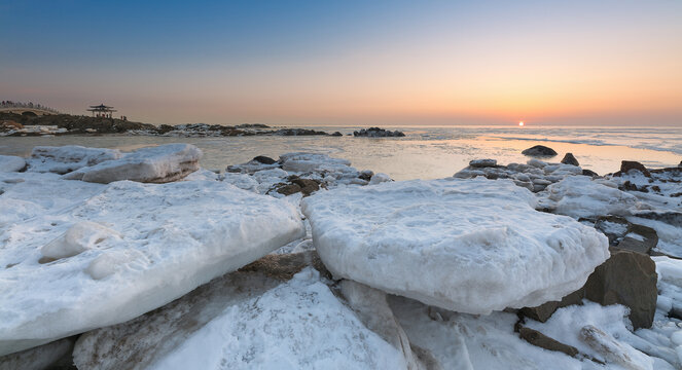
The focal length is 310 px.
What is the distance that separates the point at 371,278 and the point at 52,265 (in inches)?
82.9

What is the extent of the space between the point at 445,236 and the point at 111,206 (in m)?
3.33

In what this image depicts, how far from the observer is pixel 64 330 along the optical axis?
1.72m

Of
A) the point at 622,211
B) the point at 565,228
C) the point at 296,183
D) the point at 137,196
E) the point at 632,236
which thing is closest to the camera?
the point at 565,228

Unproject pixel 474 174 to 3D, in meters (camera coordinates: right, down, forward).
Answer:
(5.14, -0.42, 12.09)

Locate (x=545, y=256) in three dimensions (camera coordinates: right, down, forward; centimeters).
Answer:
(145, 51, 222)

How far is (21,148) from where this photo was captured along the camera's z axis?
49.1ft

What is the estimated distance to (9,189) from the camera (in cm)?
431

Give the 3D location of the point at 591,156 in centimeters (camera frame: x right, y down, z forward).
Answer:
(1560, -176, 1953)

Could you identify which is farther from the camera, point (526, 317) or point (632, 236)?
point (632, 236)

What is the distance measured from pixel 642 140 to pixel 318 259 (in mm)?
43453

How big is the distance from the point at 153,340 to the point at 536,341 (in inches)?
113

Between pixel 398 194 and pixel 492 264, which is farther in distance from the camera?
pixel 398 194

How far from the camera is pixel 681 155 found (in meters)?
20.0

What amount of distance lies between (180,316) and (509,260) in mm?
2325

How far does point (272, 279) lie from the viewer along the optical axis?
9.27ft

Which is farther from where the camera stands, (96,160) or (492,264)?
(96,160)

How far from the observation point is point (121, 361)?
195cm

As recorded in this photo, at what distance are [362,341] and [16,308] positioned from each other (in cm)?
194

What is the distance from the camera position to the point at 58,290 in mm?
1804

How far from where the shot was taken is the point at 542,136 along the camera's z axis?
44812 mm

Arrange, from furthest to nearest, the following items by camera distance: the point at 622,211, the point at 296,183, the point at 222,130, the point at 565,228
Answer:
1. the point at 222,130
2. the point at 296,183
3. the point at 622,211
4. the point at 565,228

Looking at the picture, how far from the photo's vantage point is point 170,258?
2145mm
